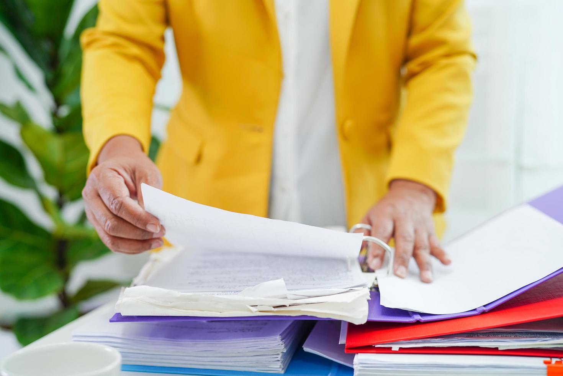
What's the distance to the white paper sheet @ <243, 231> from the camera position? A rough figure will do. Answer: 645 millimetres
